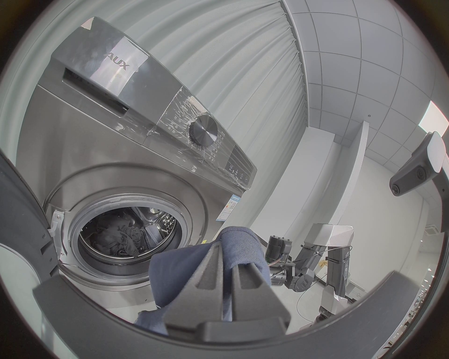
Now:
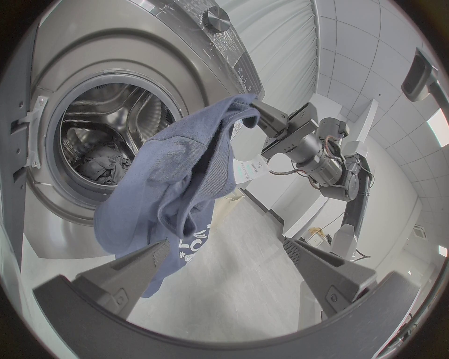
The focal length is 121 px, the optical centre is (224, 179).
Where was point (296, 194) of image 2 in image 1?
[300, 229]
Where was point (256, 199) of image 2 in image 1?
[260, 239]
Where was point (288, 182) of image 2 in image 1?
[292, 218]
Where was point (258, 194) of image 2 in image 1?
[262, 234]
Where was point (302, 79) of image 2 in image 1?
[294, 118]
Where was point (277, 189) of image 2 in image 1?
[281, 227]
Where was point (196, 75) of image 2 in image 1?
[192, 185]
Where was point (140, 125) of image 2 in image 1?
hidden
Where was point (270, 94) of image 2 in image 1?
[265, 140]
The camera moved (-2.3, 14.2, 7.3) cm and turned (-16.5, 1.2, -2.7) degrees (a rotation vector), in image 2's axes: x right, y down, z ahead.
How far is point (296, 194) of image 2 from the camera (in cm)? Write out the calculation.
Same point in image 1: (300, 229)
Lens distortion: too large to triangulate
Depth ~ 233.1 cm
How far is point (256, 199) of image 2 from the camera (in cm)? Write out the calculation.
Same point in image 1: (260, 239)
Lens distortion: too large to triangulate
Depth ~ 256.8 cm
